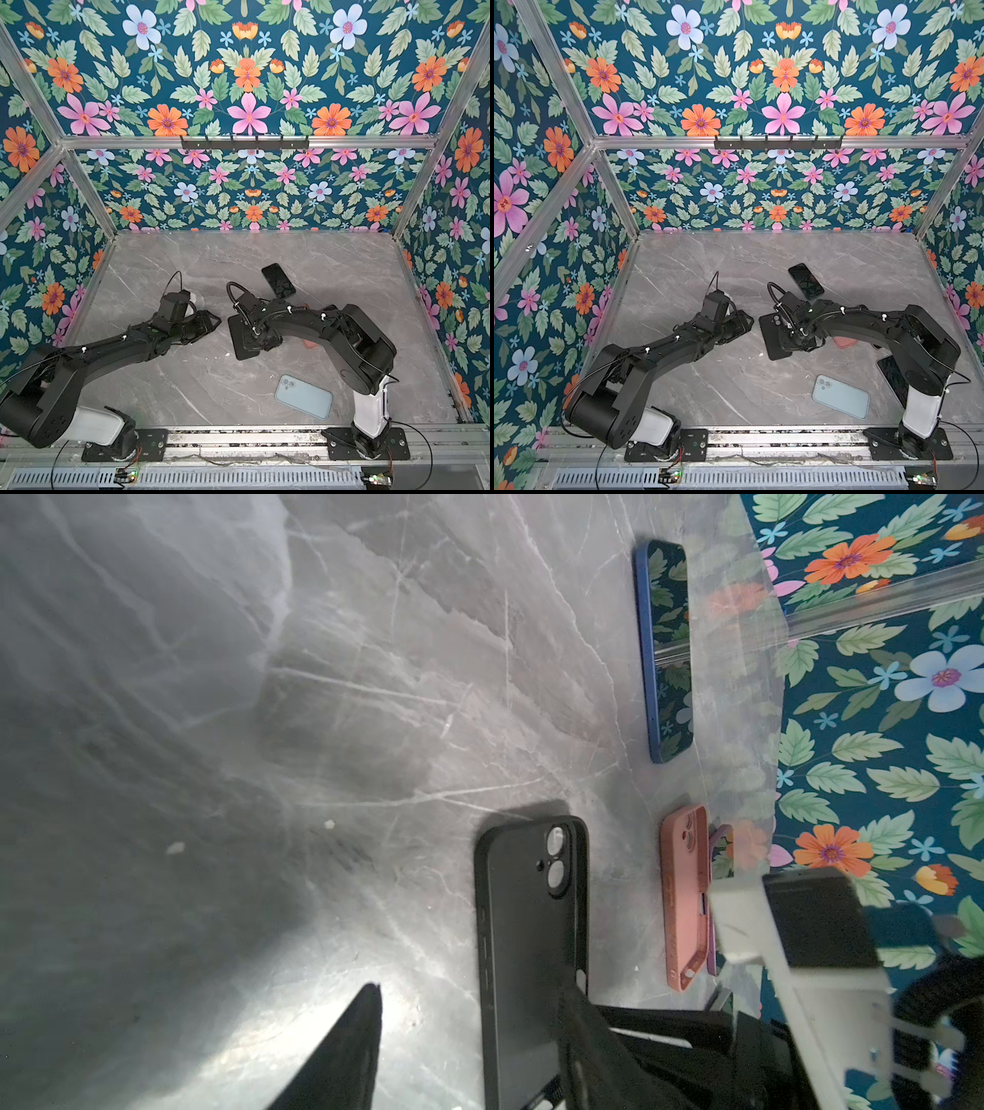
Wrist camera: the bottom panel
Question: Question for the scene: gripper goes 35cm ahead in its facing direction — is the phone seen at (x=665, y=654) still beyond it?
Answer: No.

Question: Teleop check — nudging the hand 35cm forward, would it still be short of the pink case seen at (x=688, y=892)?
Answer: No.

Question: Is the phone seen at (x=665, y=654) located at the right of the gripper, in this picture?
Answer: Yes.

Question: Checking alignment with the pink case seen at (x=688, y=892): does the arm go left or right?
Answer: Right.

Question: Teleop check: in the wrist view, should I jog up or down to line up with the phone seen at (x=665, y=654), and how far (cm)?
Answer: Up by 6.7cm.

